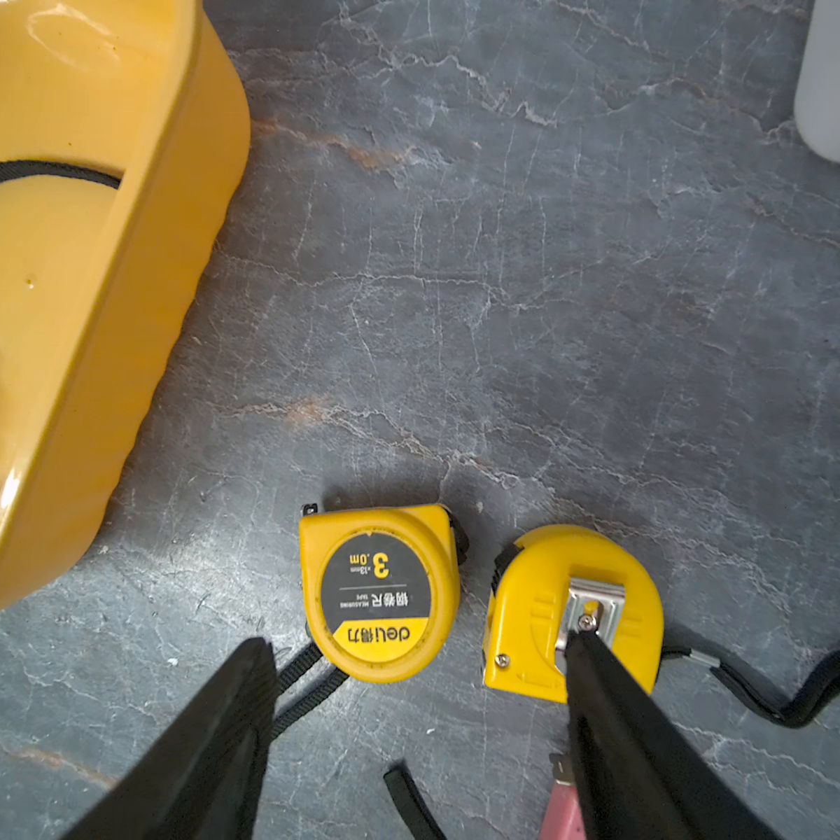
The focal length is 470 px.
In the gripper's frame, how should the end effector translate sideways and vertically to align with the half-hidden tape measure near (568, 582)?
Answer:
right: 2.0in; down: 1.3in
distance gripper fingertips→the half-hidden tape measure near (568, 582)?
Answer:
around 3.2in
